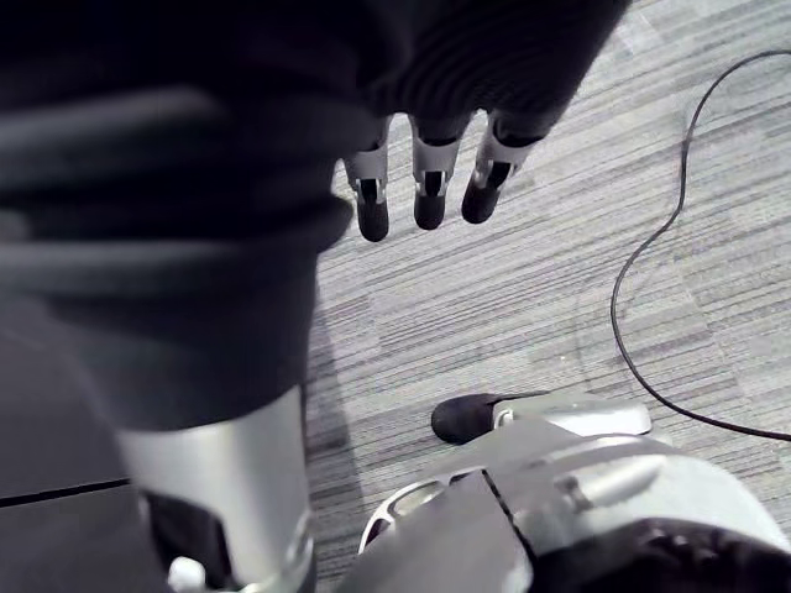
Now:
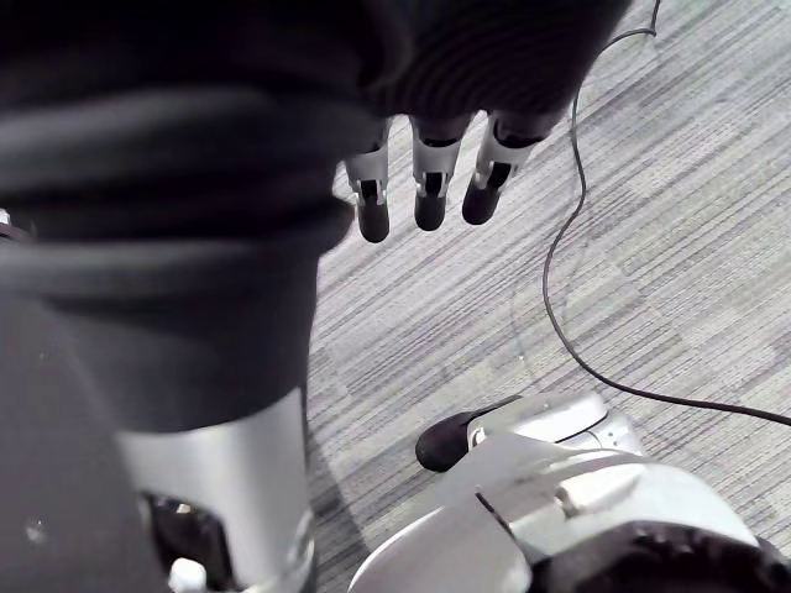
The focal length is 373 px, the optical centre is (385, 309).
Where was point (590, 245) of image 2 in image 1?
[668, 264]
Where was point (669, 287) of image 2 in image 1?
[740, 328]
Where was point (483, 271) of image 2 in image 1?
[548, 262]
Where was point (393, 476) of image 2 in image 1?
[403, 433]
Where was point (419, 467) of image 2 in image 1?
[431, 432]
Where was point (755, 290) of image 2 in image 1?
out of view
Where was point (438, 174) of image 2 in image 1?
on the gripper
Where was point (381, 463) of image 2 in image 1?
[393, 418]
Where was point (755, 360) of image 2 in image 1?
out of view
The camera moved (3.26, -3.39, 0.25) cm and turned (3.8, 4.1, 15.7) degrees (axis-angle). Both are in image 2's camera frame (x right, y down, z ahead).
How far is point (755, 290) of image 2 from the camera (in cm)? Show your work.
Match in image 1: out of view, so can't triangulate
Depth by eye ≈ 50.3 cm
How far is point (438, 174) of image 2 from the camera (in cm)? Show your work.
Match in image 1: it moves with the camera, so can't triangulate
Depth by eye ≈ 16.4 cm
